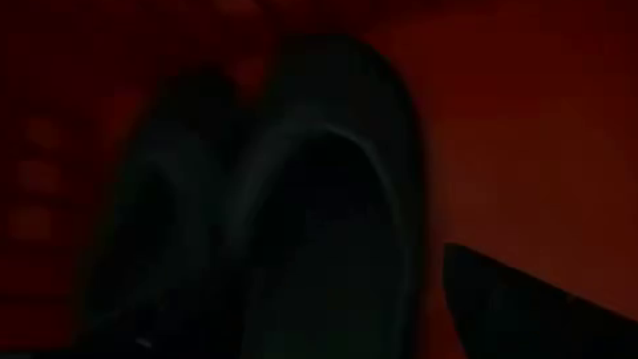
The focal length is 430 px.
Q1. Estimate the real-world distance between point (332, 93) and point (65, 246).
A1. About 20.6 centimetres

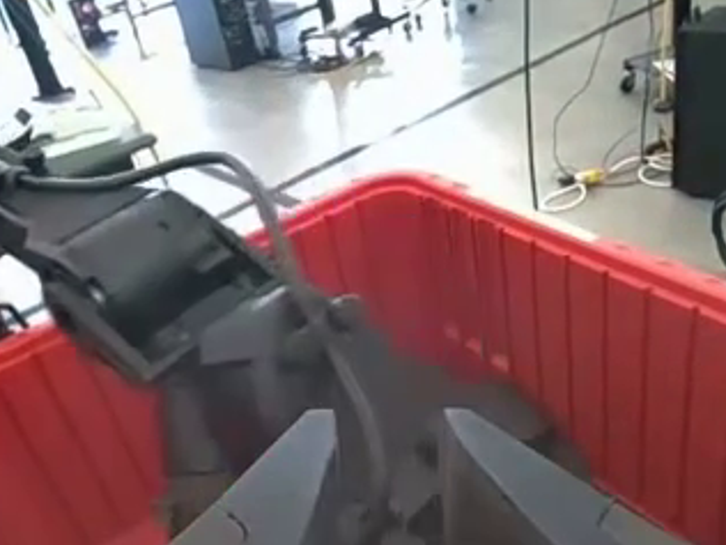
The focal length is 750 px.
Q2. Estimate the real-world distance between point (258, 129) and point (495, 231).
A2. About 362.5 centimetres

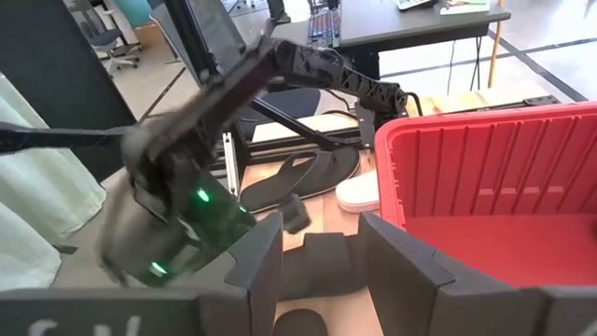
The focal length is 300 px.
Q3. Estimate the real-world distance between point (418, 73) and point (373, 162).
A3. About 236.2 centimetres

